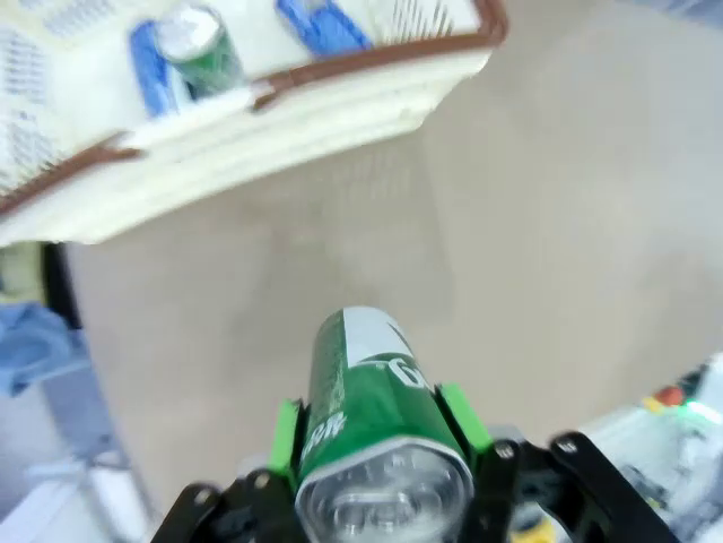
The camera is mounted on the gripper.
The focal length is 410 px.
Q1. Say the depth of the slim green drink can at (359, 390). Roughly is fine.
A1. Depth: 5 inches.

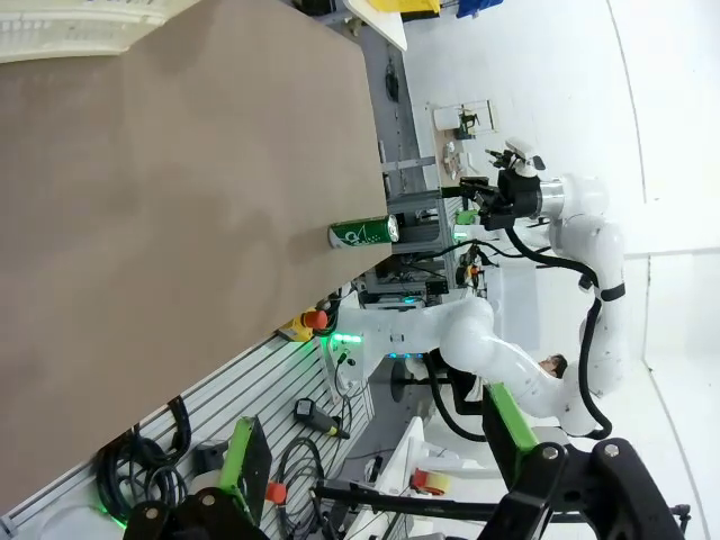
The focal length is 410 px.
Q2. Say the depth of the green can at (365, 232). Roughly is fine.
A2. Depth: 29 inches.

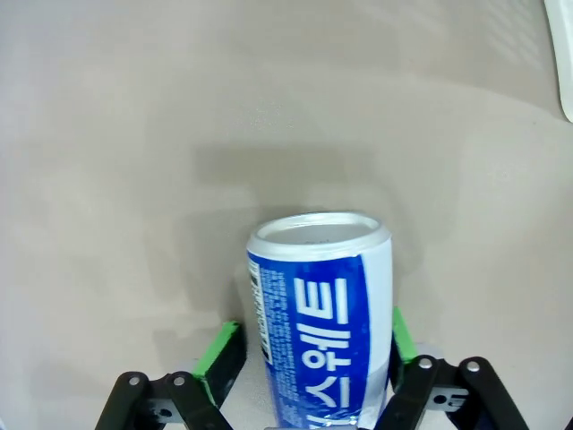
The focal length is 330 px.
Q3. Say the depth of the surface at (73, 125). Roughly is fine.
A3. Depth: 5 inches.

